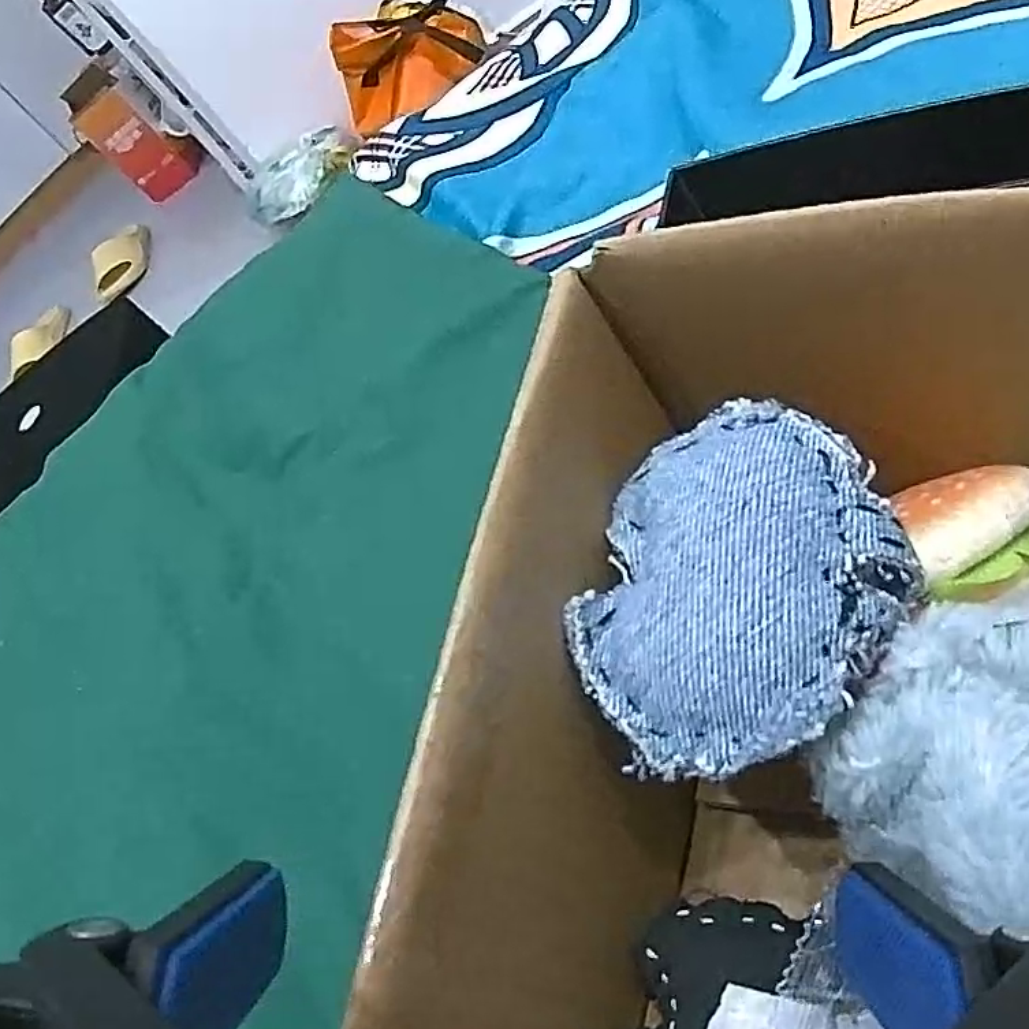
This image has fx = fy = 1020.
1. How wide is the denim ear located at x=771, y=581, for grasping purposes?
about 5.5 centimeters
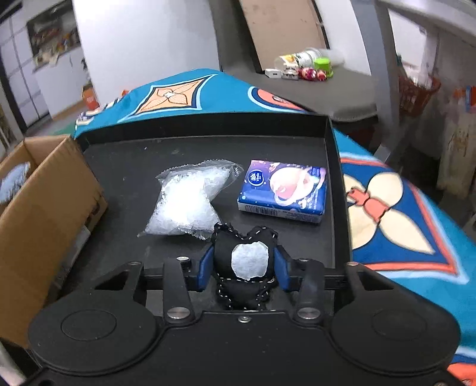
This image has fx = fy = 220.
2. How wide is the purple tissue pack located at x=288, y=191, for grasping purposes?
about 6.7 centimeters
